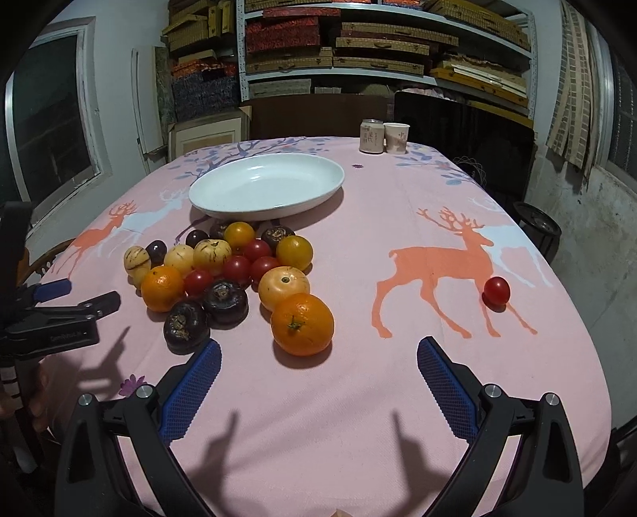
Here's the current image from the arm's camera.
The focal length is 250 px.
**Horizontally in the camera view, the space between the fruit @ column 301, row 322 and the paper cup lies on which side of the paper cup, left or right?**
Left.

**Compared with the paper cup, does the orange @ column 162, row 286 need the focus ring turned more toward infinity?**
No.

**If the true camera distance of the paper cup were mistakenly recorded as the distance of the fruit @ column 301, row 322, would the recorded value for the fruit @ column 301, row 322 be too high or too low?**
Too high.

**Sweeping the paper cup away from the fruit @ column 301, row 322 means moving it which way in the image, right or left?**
Right.

